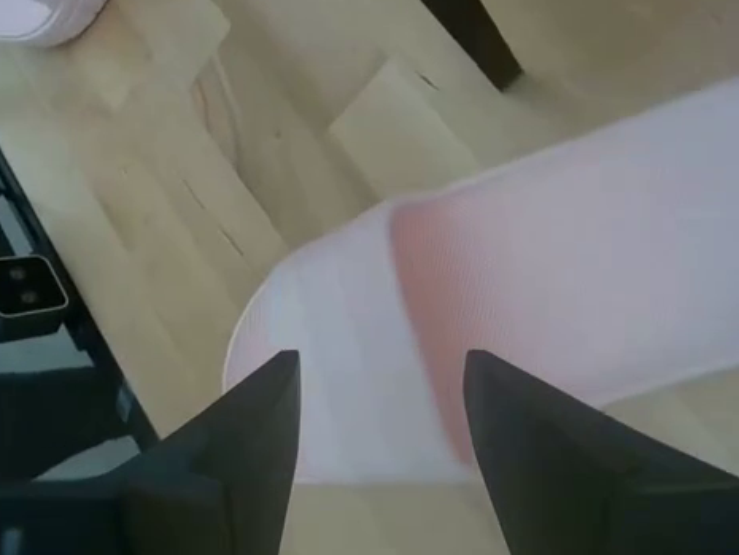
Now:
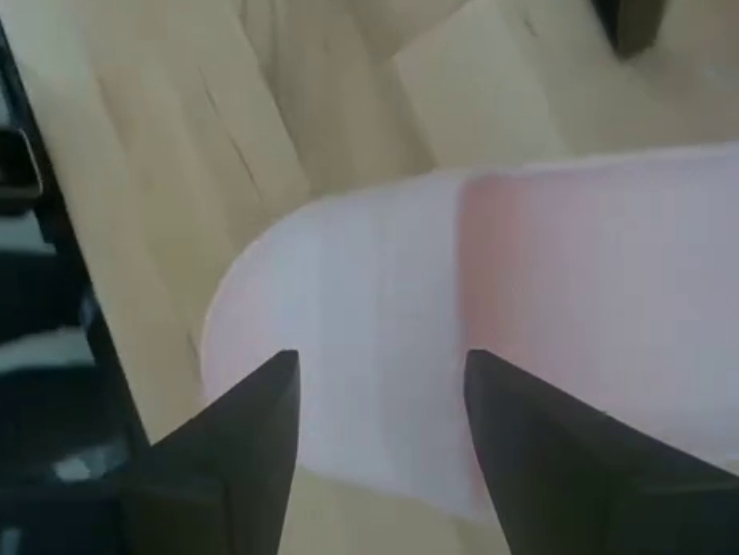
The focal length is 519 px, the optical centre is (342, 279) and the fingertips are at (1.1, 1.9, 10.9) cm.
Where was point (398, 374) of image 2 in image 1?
[379, 374]
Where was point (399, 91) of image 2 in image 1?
[341, 152]
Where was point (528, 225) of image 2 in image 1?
[453, 231]
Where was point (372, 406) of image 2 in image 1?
[367, 408]
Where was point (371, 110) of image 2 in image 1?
[322, 172]
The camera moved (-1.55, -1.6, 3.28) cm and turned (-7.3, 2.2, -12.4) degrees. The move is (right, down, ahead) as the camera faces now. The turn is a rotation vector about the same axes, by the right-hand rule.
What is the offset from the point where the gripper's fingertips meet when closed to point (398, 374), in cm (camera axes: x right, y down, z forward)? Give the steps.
Same point in image 1: (379, 374)
Lens distortion: small
With the camera's turn undone = (379, 374) rotated by (7.3, -2.2, 12.4) degrees = (345, 311)
Disparity in y = 311 - 374 = -63 px
Pixels from centre = 311 - 279 = 32 px
Depth = (focal length * move down - pixels from centre * move ahead) / disparity = (519 * (-1.6) - 32 * 3.28) / (-63) = (-830.4 - 104.96) / (-63) = -935.36 / (-63) = 14.8 cm
Right of the camera = (x - centre x) * depth / focal length = (398 - 342) * 14.8 / 519 = 1.6 cm
Down from the camera = (y - centre y) * depth / focal length = (374 - 279) * 14.8 / 519 = 2.7 cm
From the fingertips = (right, down, depth) - fingertips = (1.6, 2.7, 14.8) - (1.1, 1.9, 10.9) = (0.5, 0.8, 3.9) cm
Between the fingers? no
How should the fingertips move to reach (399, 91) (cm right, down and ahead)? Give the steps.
Same point in image 1: (341, 152)
Lens distortion: small
With the camera's turn undone = (341, 152) rotated by (7.3, -2.2, 12.4) degrees = (356, 81)
Disparity in x = 356 - 399 = -43 px
Pixels from centre = 356 - 342 = 14 px
Depth = (focal length * move right - pixels from centre * move ahead) / disparity = (519 * (-1.55) - 14 * 3.28) / (-43) = (-804.45 - 45.92) / (-43) = -850.37 / (-43) = 19.8 cm
Right of the camera = (x - centre x) * depth / focal length = (399 - 342) * 19.8 / 519 = 2.2 cm
Down from the camera = (y - centre y) * depth / focal length = (91 - 279) * 19.8 / 519 = -7.2 cm
From the fingertips = (right, down, depth) - fingertips = (2.2, -7.2, 19.8) - (1.1, 1.9, 10.9) = (1.1, -9.1, 8.9) cm
Between the fingers? no
